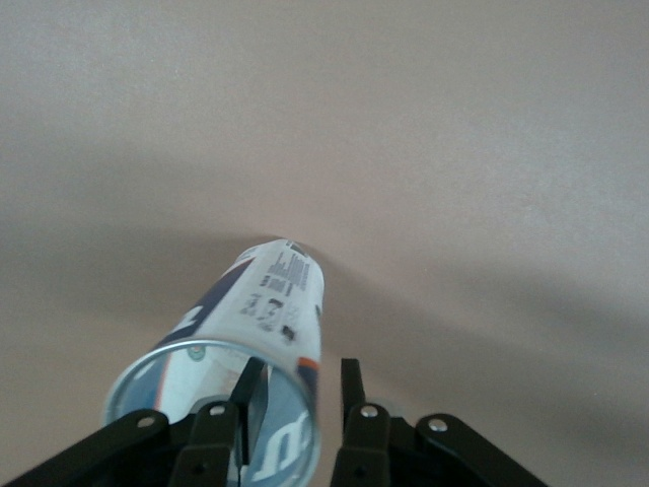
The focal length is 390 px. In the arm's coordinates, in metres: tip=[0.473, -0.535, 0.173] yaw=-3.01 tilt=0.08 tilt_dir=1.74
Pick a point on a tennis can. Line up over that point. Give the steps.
Tennis can: pixel (273, 294)
Where the gripper would land: (303, 396)
Offset right in the image ≈ -0.014 m
Offset up in the image ≈ 0.037 m
Image right, in the arm's axes = (cos(yaw), sin(yaw)) = (cos(-3.01), sin(-3.01)) = (-0.991, -0.131)
Image up, in the arm's axes = (-sin(yaw), cos(yaw)) = (0.131, -0.991)
Move = offset right · image right + offset up · image up = -0.014 · (-0.991, -0.131) + 0.037 · (0.131, -0.991) = (0.019, -0.035) m
Goal = tip + move = (0.473, -0.535) + (0.019, -0.035) = (0.492, -0.570) m
Distance to move = √(0.019² + (-0.035)²) = 0.040 m
Lined up before moving (within 0.02 m)? 0.040 ≥ 0.02, so no
